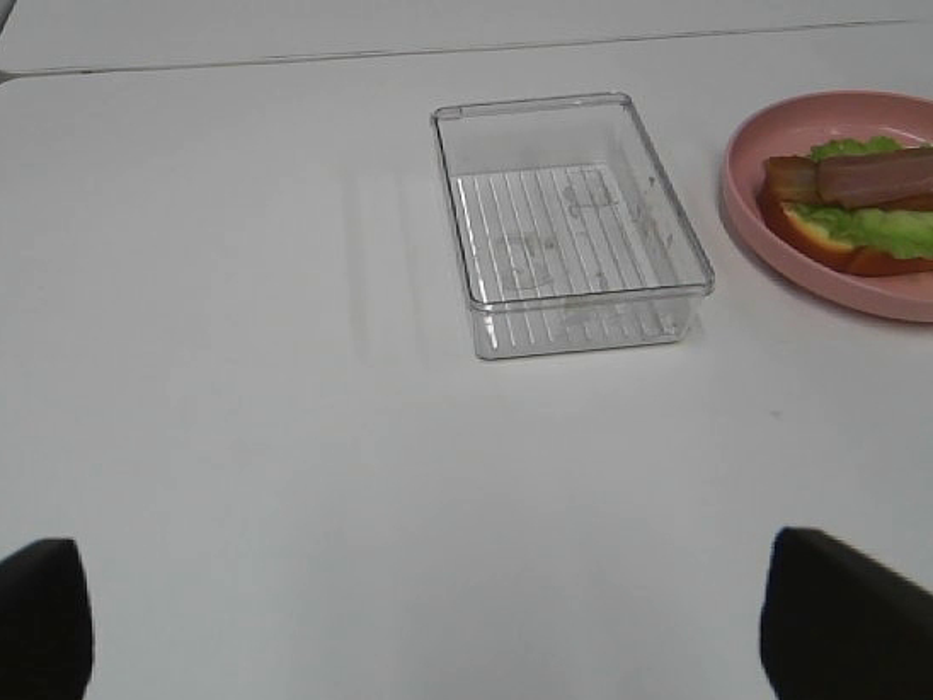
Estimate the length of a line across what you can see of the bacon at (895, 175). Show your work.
Actual size ~ 3.0 cm
Edges: (894, 152), (898, 200)
Size in pixels = sqrt((898 - 894)**2 + (200 - 152)**2) = 48 px
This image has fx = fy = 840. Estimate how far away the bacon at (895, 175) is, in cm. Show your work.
Distance = focal length * actual size / size in pixels = 840 * 3.0 / 48 = 52.5 cm
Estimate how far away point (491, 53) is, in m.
0.698
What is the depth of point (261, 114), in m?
0.644
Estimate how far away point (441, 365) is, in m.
0.477
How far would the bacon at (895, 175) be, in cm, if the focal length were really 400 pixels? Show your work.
Distance = focal length * actual size / size in pixels = 400 * 3.0 / 48 = 25.0 cm
